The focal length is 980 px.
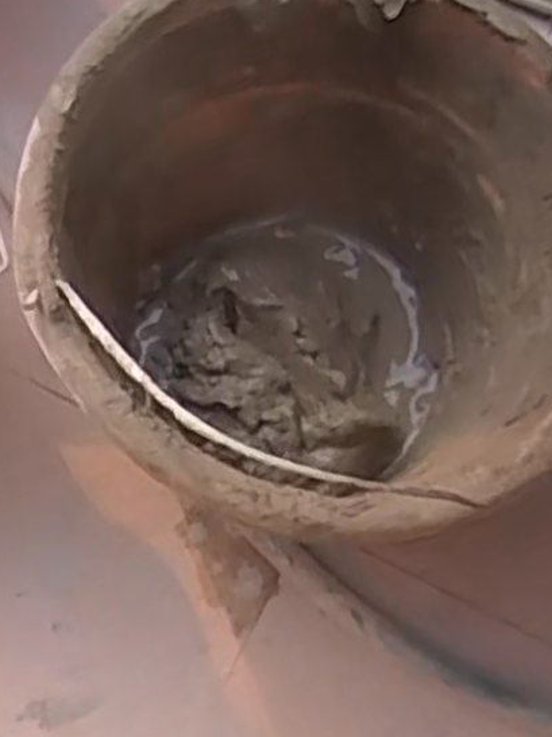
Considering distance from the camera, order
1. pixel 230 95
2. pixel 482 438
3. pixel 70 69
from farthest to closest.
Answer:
pixel 482 438 > pixel 230 95 > pixel 70 69

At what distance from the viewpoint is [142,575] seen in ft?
1.89

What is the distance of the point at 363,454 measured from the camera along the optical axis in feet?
1.85

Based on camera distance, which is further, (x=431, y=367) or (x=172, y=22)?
(x=431, y=367)

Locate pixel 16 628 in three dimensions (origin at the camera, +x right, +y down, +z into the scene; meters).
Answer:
(-0.151, 0.151, 0.558)

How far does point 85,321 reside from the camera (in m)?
0.39

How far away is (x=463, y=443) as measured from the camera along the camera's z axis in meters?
0.60

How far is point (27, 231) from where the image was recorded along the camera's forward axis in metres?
0.41

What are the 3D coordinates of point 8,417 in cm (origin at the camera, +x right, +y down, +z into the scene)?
(-16.4, 3.0, 59.4)

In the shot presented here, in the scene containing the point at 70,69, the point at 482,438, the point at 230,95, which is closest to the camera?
the point at 70,69

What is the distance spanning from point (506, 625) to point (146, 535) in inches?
8.79

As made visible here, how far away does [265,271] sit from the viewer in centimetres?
57.7

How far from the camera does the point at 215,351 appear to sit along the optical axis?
53.9 centimetres

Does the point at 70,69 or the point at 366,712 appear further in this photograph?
the point at 366,712

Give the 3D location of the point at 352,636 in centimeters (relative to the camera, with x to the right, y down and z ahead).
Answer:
(4.6, 16.0, 58.0)

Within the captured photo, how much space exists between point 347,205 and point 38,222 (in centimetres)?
26.5

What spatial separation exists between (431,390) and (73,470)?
22.2cm

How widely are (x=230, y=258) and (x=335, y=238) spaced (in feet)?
0.23

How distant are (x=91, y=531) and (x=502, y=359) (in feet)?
0.88

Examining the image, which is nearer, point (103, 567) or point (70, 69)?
point (70, 69)

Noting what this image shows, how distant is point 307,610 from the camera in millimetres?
581

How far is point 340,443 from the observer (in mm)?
557

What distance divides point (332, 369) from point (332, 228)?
0.10 metres
